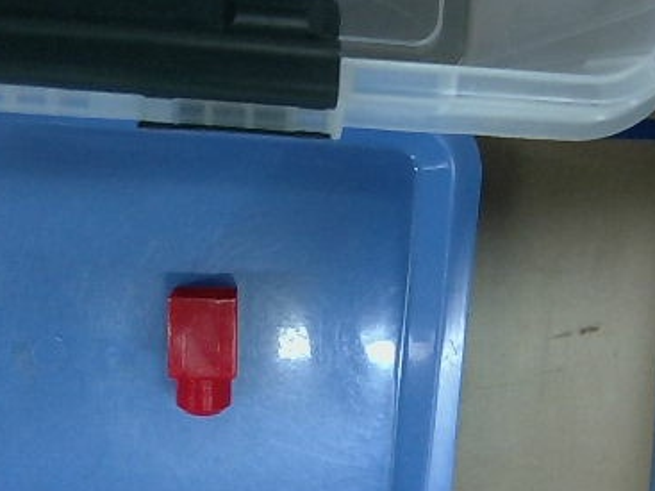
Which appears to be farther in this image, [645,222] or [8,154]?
[645,222]

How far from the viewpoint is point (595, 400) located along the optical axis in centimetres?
42.4

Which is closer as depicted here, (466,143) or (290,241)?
(466,143)

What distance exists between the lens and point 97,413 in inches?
15.66

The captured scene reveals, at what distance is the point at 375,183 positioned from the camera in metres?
0.401

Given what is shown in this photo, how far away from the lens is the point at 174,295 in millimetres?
375

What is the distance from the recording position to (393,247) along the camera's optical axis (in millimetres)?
405

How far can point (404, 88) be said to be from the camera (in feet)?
0.777

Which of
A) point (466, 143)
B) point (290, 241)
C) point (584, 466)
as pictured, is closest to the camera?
point (466, 143)

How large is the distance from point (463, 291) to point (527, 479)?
0.116 meters

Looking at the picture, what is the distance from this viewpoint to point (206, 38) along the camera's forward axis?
22.4 centimetres

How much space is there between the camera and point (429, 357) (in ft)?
1.291

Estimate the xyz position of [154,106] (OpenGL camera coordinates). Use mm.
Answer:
(-48, 38, -231)

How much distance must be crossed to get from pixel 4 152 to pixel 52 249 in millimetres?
49

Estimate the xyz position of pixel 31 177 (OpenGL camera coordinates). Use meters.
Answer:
(-0.137, 0.031, -0.385)

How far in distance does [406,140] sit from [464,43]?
0.053 meters

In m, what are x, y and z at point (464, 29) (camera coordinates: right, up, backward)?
(0.065, 0.101, -0.395)

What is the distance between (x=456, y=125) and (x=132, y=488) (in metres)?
0.259

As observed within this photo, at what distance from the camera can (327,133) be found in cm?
24.0

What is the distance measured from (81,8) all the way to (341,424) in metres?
0.253

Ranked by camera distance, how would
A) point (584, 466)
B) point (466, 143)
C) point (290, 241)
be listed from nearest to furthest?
point (466, 143) < point (290, 241) < point (584, 466)

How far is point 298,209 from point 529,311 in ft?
0.418

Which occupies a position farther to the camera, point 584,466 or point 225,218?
point 584,466
